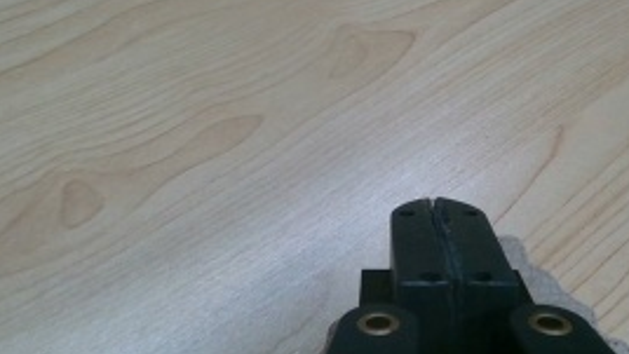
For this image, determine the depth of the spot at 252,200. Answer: 16 cm or so.
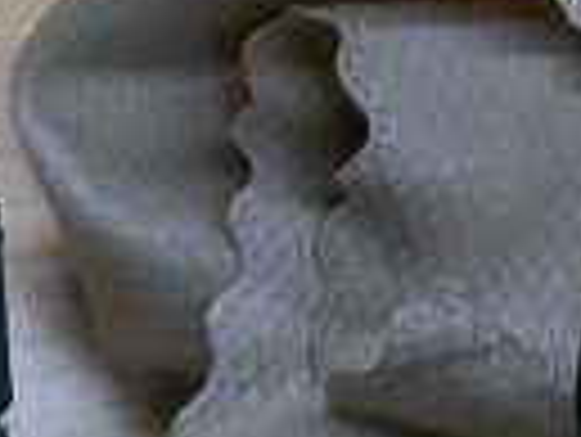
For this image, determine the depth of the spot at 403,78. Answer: 11 cm or so.
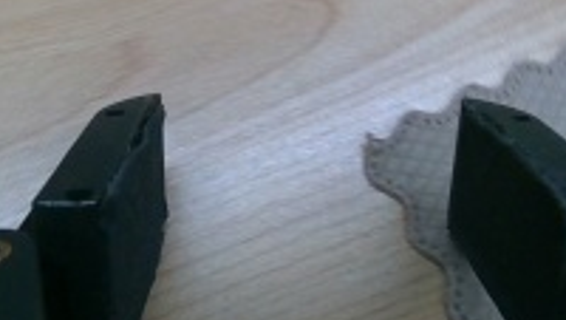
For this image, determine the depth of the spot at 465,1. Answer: 13 cm or so.
